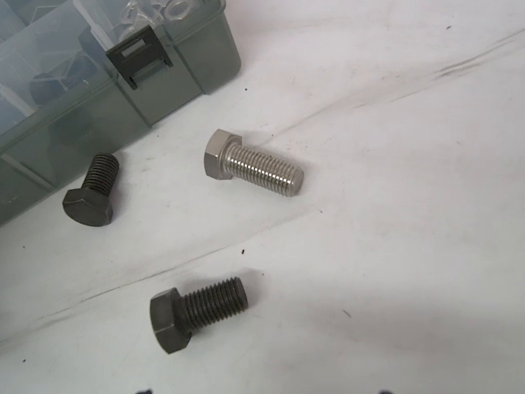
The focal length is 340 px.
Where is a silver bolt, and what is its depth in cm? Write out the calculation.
Position in the image: (254, 166)
Edges: (205, 149), (301, 186)
Size in the image = sqrt((301 - 205)^2 + (186 - 149)^2) = 103 px
Actual size: about 5.2 cm
Distance from the camera = focal length * actual size / size in the image = 340 * 5.2 / 103 = 17.2 cm
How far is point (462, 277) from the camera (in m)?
0.137
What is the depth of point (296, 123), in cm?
19.3
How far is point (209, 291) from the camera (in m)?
0.149
